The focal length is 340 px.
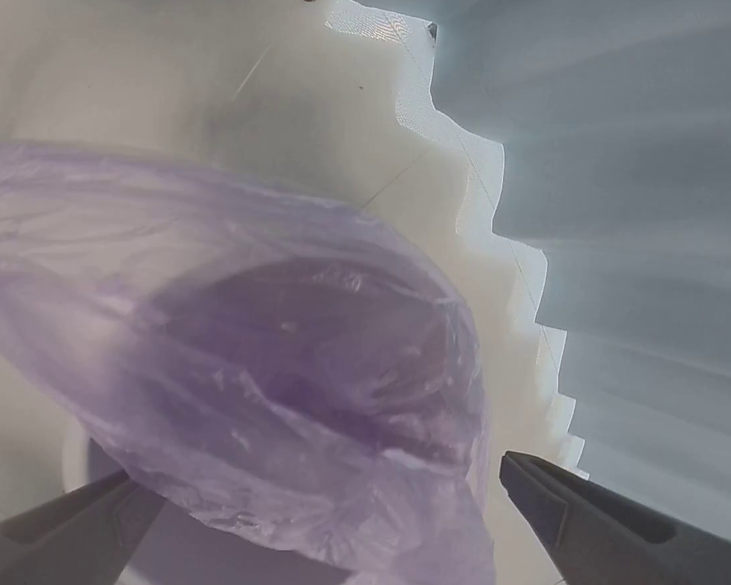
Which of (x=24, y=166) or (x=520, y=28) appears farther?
(x=520, y=28)

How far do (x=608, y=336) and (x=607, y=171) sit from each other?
0.263m

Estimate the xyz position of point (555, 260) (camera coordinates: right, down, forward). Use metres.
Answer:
(0.337, -0.056, 0.573)

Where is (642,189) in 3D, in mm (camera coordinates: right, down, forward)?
(322, -117, 332)

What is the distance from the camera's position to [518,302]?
627 mm

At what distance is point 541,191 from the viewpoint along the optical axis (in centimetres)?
44.5

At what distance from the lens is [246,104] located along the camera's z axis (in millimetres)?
337

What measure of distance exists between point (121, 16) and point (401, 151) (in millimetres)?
376

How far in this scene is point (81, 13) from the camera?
225 millimetres

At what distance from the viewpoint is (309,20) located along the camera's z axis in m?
0.355

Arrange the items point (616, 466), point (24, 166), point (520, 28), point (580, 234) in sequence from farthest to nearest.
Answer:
point (616, 466)
point (580, 234)
point (520, 28)
point (24, 166)

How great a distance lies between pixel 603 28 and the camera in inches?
8.94

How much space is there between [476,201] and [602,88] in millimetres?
261

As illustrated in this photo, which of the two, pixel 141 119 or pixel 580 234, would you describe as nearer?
pixel 141 119

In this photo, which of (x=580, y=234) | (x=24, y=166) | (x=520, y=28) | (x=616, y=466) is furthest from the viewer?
(x=616, y=466)

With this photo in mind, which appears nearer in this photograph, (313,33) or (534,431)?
(313,33)

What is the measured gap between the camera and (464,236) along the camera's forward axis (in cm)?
52.6

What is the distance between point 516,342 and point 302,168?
512mm

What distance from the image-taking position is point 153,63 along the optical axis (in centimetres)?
27.9

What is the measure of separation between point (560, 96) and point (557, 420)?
78.6 cm

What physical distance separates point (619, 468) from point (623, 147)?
2.502ft

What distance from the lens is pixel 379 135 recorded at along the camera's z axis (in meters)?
0.427

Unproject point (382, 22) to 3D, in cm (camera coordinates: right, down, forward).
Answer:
(3.1, -37.5, 40.7)
